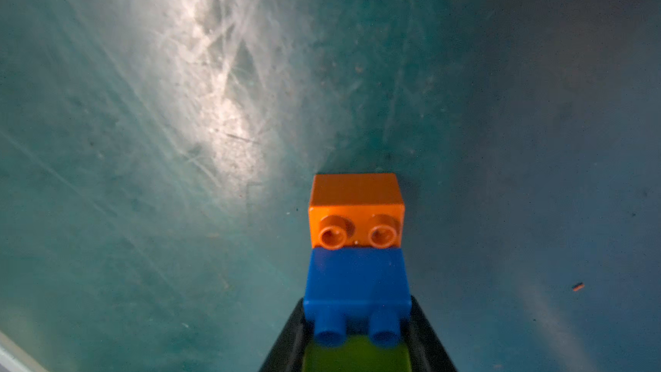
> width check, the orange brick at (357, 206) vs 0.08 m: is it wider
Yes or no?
No
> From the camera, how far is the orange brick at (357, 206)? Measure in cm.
The orange brick at (357, 206) sits about 8 cm away.
